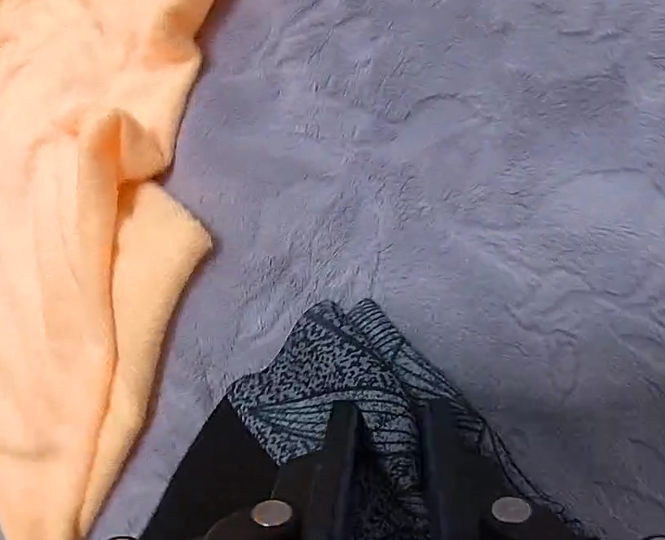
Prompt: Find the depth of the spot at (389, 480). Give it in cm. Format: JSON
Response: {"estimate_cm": 10.9}

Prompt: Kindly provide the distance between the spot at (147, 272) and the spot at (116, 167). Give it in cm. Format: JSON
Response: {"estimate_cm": 4.6}

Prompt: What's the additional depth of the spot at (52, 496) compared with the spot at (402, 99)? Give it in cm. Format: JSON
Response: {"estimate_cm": 5.2}

